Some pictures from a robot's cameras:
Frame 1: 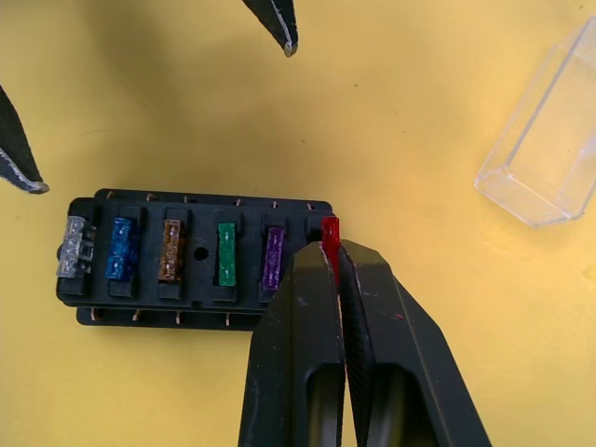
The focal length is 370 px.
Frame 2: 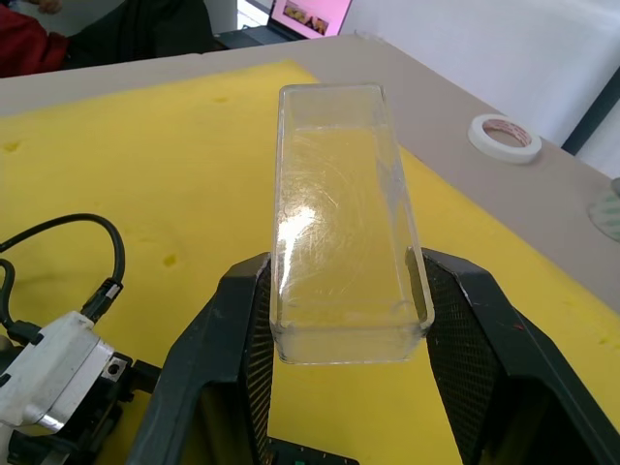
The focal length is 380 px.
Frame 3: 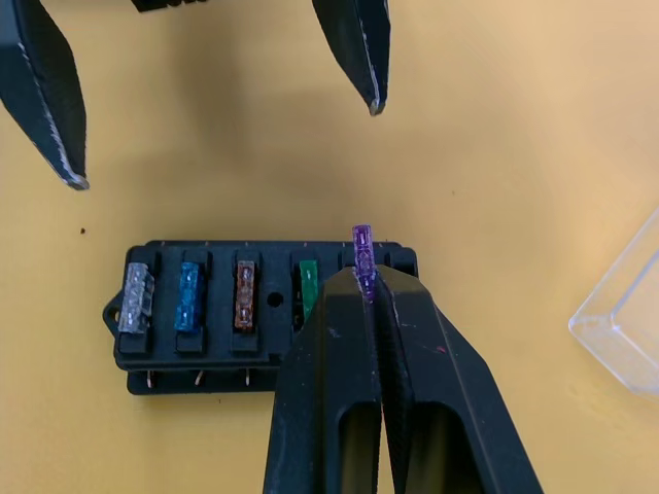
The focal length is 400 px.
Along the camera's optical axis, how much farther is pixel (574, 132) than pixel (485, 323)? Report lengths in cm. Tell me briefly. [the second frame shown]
By about 85.0 cm.

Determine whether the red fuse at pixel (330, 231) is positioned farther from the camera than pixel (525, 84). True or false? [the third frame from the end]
false

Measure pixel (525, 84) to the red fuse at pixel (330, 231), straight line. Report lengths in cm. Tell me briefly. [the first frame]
Somewhere around 14.3 cm.

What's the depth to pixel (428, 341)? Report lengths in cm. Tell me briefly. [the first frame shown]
I'd estimate 6.4 cm.

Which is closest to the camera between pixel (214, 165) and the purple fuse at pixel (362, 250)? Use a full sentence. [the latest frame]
It looks like the purple fuse at pixel (362, 250) is nearer.

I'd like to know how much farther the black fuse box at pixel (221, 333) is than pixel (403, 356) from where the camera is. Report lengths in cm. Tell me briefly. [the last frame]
Around 5.6 cm, I think.

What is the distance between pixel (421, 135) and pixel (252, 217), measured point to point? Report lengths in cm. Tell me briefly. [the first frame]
Around 9.0 cm.

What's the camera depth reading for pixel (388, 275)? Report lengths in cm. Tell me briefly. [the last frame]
9.3 cm, roughly.

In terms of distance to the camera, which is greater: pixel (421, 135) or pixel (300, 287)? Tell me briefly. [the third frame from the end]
Pixel (421, 135) is more distant.

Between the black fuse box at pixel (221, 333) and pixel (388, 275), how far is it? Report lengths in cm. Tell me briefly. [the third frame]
About 5.7 cm, straight-line.

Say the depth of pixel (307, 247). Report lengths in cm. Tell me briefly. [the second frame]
About 9.6 cm from the camera.

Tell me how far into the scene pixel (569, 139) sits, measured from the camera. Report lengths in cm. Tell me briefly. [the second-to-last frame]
Maybe 92.7 cm.

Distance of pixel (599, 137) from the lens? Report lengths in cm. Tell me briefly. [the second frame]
Around 87.9 cm.

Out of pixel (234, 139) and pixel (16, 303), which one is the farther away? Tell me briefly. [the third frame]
My answer is pixel (234, 139).

